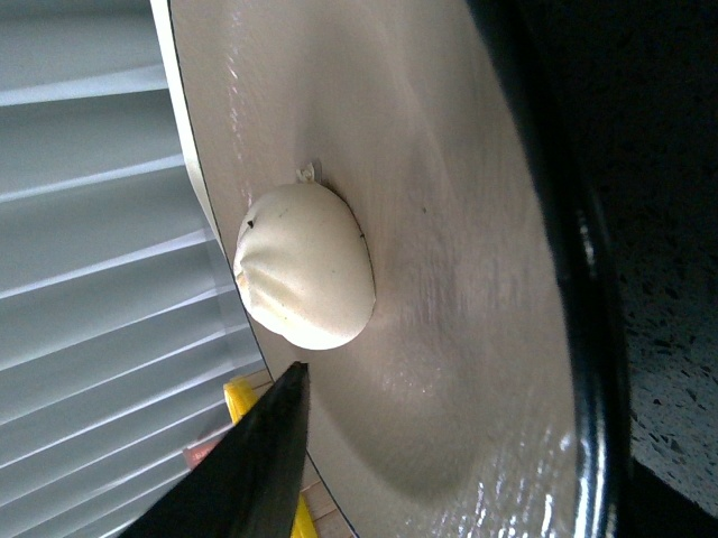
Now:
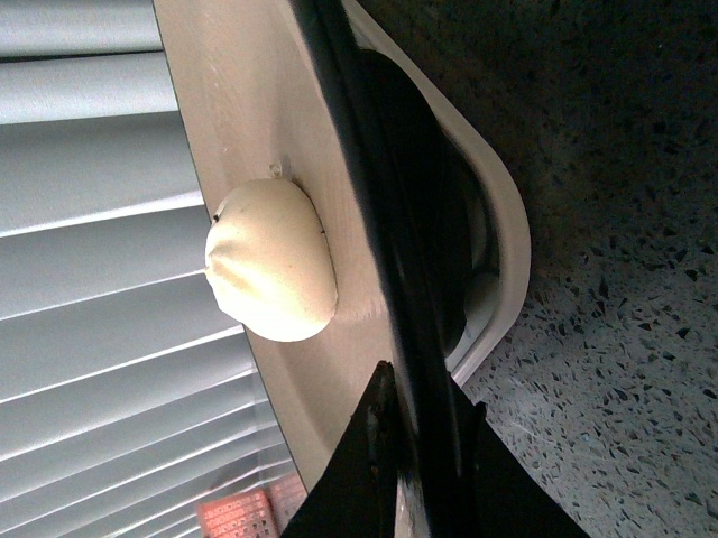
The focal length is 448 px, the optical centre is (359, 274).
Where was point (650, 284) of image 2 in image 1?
out of view
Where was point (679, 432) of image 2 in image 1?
out of view
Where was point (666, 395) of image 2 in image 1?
out of view
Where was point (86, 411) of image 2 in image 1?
[58, 329]
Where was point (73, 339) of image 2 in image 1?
[34, 245]
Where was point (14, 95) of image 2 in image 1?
out of view
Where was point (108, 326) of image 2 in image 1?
[66, 233]
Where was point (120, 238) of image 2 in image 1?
[63, 130]
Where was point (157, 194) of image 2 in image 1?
[87, 71]
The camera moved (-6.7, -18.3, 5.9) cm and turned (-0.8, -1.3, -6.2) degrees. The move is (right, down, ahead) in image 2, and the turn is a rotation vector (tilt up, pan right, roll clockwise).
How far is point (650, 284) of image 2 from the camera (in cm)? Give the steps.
In image 1: out of view, so can't triangulate
Depth by eye ≈ 8.6 cm
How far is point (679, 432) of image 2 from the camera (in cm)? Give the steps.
In image 1: out of view, so can't triangulate
Depth by eye ≈ 8.7 cm
